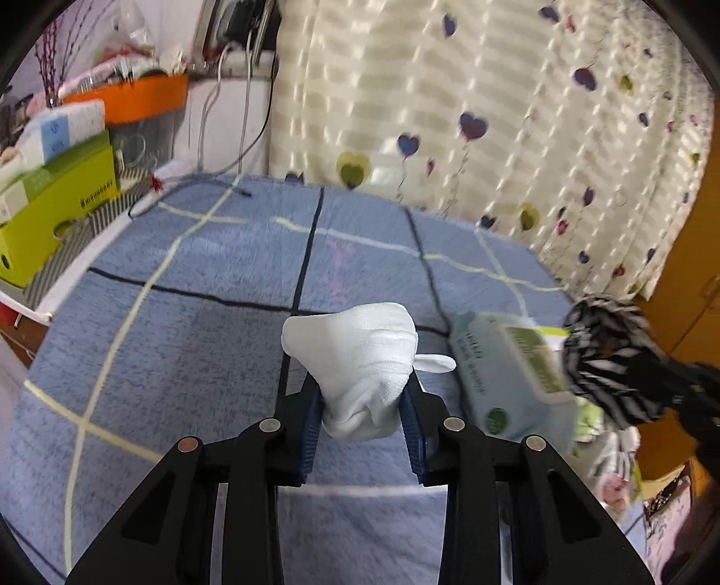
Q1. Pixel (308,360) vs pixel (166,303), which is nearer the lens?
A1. pixel (308,360)

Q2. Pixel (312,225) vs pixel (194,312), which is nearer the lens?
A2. pixel (194,312)

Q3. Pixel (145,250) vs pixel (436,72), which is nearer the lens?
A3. pixel (145,250)

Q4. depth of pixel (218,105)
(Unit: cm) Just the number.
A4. 43.3

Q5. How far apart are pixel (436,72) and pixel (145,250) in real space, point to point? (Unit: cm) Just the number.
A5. 54.9

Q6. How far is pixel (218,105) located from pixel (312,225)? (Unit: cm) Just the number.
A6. 40.3

